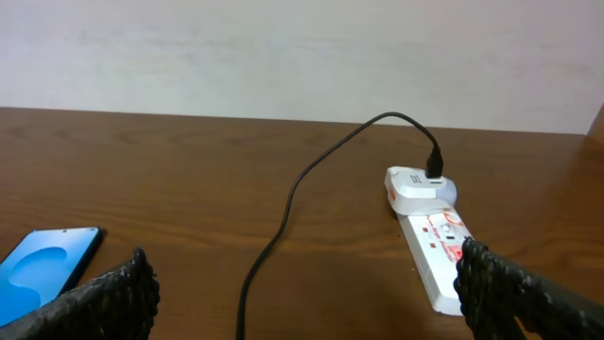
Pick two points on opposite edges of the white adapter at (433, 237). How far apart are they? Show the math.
Real size ≈ 6.7 cm
Opposite edges: (409, 248), (464, 225)
Size in the image = √((464 − 409)² + (248 − 225)²) = 60 px
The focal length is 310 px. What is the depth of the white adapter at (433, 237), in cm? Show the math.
Distance = focal length × real size ÷ size in the image = 310 × 6.7 ÷ 60 = 34.6 cm
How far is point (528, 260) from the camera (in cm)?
32.3
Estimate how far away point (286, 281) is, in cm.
28.9
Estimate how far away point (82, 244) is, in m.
0.308
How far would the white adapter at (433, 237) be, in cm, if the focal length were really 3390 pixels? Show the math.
Distance = focal length × real size ÷ size in the image = 3390 × 6.7 ÷ 60 = 378.6 cm
